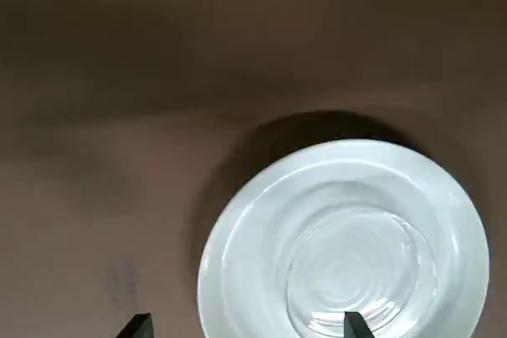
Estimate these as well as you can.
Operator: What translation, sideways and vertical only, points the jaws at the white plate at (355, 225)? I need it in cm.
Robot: 6.4cm right / 3.4cm up
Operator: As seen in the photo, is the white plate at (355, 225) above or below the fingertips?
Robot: above
